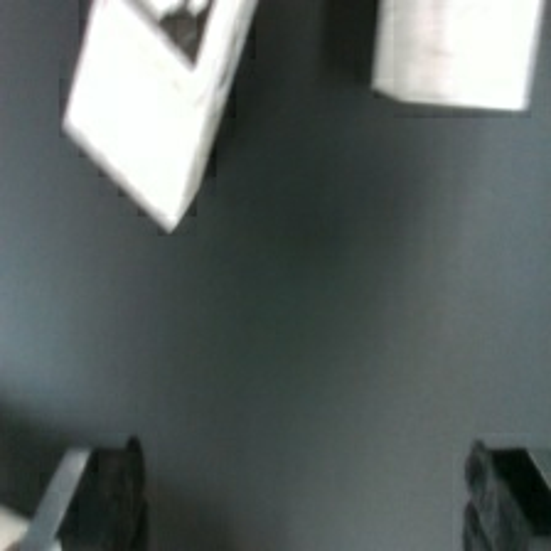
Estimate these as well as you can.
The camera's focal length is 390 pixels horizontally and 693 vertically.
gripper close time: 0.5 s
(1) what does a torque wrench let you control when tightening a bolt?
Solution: how much torque is applied
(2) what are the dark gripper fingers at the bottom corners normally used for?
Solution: they're used for grasping and holding objects.
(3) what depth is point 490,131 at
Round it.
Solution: 13 cm
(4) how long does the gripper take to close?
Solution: the gripper takes 0.5 s to close.
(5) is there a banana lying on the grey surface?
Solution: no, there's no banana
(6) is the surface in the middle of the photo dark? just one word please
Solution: yes
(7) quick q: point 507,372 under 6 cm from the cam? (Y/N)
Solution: N
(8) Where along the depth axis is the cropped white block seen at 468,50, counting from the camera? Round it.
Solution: 9 cm
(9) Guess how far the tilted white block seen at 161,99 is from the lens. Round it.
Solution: 10 cm
